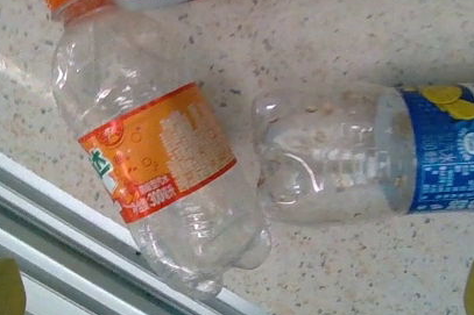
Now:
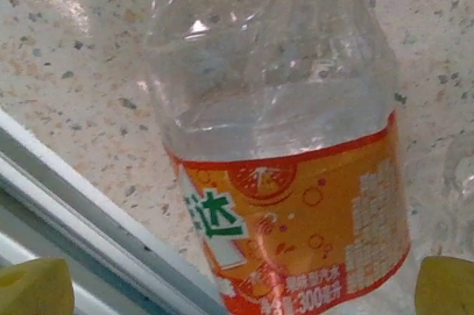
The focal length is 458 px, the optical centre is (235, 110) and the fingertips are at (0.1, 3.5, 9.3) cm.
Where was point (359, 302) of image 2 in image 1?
[190, 198]
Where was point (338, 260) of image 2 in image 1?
[165, 171]
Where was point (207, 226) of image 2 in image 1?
[98, 171]
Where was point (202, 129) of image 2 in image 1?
[79, 118]
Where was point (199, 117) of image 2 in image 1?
[78, 113]
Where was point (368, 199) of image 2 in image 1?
[170, 133]
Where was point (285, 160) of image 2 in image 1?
[116, 121]
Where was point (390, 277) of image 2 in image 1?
[210, 181]
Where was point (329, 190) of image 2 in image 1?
[143, 131]
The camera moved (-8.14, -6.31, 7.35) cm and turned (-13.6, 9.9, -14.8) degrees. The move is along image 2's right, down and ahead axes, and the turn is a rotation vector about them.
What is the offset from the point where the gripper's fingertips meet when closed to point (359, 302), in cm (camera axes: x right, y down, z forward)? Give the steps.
Same point in image 1: (190, 198)
Lens distortion: small
With the camera's turn undone = (190, 198) rotated by (13.6, -9.9, 14.8) degrees = (102, 65)
Shift in x = 102 - 359 = -257 px
Pixels from centre = 102 - 235 = -133 px
Depth = (focal length × move right - pixels from centre × move ahead) / shift = (458 × (-8.14) - (-133) × 7.35) / (-257) = (-3728.12 - (-977.55)) / (-257) = -2750.57 / (-257) = 10.7 cm
Right of the camera = (x - centre x) × depth / focal length = (359 - 235) × 10.7 / 458 = 2.9 cm
Down from the camera = (y - centre y) × depth / focal length = (302 - 110) × 10.7 / 458 = 4.5 cm
Offset = (right, down, depth) - fingertips = (2.9, 4.5, 10.7) - (0.1, 3.5, 9.3) = (2.8, 1.0, 1.4) cm
Between the fingers? maybe
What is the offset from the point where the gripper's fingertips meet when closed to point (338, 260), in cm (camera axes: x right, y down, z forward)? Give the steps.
Same point in image 1: (165, 171)
Lens distortion: small
With the camera's turn undone = (165, 171) rotated by (13.6, -9.9, 14.8) degrees = (82, 31)
Shift in x = 82 - 338 = -256 px
Pixels from centre = 82 - 235 = -153 px
Depth = (focal length × move right - pixels from centre × move ahead) / shift = (458 × (-8.14) - (-153) × 7.35) / (-256) = (-3728.12 - (-1124.55)) / (-256) = -2603.57 / (-256) = 10.2 cm
Right of the camera = (x - centre x) × depth / focal length = (338 - 235) × 10.2 / 458 = 2.3 cm
Down from the camera = (y - centre y) × depth / focal length = (260 - 110) × 10.2 / 458 = 3.3 cm
Offset = (right, down, depth) - fingertips = (2.3, 3.3, 10.2) - (0.1, 3.5, 9.3) = (2.2, -0.2, 0.9) cm
Between the fingers? maybe
